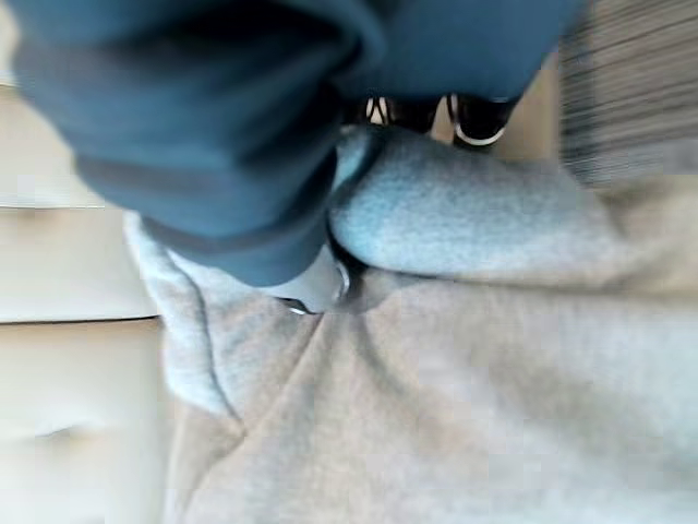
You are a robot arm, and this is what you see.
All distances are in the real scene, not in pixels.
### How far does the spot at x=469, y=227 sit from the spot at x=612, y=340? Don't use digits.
six centimetres

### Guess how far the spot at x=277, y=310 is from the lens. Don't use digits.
eleven centimetres

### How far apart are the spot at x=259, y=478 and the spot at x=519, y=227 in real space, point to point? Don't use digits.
eleven centimetres

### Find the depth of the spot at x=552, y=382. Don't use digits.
ten centimetres

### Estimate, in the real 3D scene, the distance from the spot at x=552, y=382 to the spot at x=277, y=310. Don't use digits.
nine centimetres

